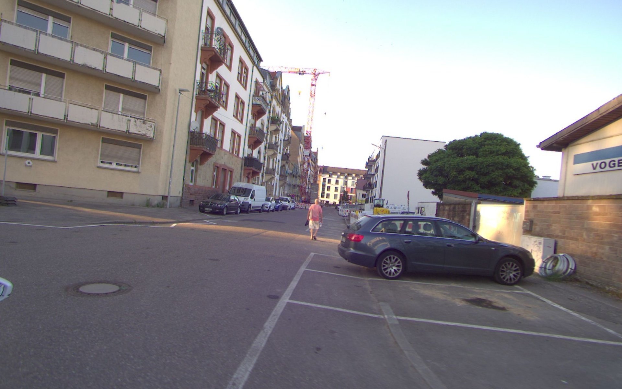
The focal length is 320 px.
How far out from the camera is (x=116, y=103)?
18006 millimetres

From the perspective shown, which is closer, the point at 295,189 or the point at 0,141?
the point at 0,141

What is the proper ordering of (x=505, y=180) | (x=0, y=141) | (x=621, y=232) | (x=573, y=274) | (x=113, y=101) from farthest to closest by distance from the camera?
1. (x=505, y=180)
2. (x=113, y=101)
3. (x=0, y=141)
4. (x=573, y=274)
5. (x=621, y=232)

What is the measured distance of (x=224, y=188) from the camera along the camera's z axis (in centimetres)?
3087

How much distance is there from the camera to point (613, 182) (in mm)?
8117

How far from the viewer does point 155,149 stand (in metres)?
19.3

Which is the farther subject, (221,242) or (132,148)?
(132,148)

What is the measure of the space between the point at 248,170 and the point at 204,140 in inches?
504

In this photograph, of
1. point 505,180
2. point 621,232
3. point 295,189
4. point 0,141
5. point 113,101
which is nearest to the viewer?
point 621,232

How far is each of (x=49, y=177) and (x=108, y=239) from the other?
1192 centimetres

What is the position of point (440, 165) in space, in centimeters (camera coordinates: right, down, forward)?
(842, -241, 2098)

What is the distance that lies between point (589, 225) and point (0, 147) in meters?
23.3

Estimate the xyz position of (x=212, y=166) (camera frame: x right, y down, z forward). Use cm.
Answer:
(-855, -303, 2733)

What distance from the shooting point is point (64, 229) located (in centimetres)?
911

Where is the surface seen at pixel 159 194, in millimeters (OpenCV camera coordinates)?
(-9469, -517, 19863)

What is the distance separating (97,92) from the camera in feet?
57.0

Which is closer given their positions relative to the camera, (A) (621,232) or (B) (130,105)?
(A) (621,232)

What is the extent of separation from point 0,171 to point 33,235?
11476 millimetres

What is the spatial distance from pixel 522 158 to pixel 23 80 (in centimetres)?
2775

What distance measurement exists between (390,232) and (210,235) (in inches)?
244

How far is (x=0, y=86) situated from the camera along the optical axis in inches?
592

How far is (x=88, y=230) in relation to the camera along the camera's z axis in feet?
30.8

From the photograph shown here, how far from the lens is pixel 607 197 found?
25.4 ft
